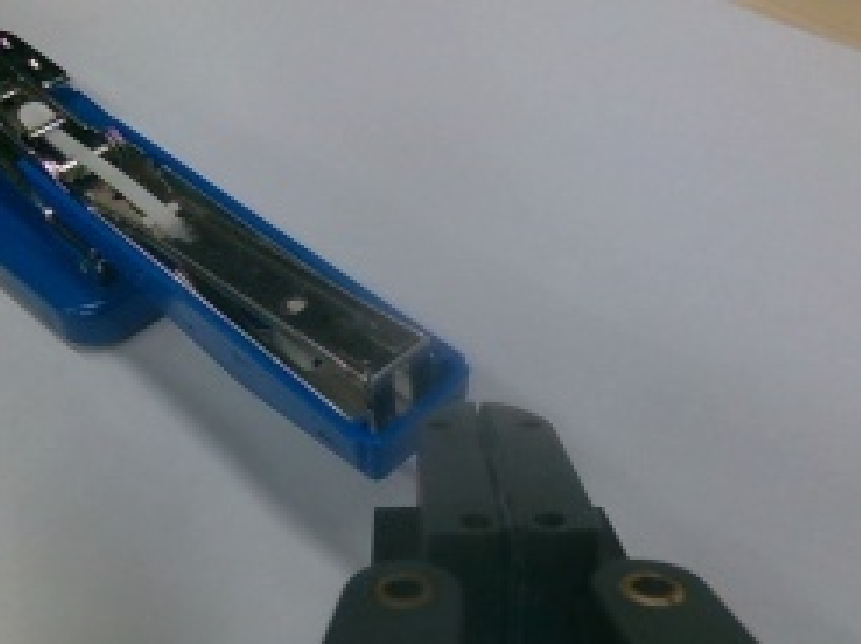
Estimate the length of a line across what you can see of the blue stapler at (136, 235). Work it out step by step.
Actual span ≈ 4.7 cm
Endpoints: (64, 337), (184, 169)
Span in pixels = √((184 - 64)² + (337 - 169)²) = 206 px
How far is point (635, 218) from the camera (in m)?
0.202
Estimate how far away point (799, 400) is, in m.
0.165
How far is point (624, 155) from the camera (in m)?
0.219
